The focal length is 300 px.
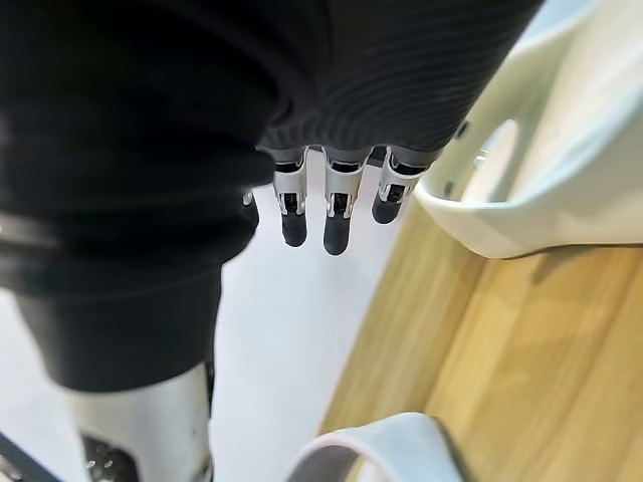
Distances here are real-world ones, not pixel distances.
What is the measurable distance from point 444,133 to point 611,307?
13.1 centimetres

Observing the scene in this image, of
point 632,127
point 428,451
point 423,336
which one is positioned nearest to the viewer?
point 632,127

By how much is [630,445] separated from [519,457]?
4.9 cm

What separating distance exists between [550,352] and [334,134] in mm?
163

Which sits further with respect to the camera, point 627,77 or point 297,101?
point 627,77

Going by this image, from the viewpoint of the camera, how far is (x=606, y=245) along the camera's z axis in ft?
0.499

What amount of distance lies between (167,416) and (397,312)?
9.15 inches

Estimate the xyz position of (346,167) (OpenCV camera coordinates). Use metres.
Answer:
(0.013, -0.034, 0.121)

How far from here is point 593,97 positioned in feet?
0.503

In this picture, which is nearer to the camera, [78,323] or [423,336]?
[78,323]

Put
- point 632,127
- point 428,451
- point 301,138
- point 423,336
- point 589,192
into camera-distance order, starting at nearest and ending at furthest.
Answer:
point 301,138, point 632,127, point 589,192, point 428,451, point 423,336

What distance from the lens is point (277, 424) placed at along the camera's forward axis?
0.344 meters

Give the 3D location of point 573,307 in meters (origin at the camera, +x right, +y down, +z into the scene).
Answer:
(0.134, 0.029, 0.155)

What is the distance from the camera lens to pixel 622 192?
12.5cm

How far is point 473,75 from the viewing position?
61 millimetres

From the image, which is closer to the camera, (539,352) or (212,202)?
(212,202)

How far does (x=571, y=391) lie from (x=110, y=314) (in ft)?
0.609

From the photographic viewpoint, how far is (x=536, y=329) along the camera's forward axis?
170 millimetres

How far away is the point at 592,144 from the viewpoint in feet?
0.402

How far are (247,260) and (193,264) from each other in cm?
31.7

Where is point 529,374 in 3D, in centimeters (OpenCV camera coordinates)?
(11.6, 6.5, 16.1)

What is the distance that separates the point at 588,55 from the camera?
0.169 meters

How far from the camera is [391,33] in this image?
1.96 inches
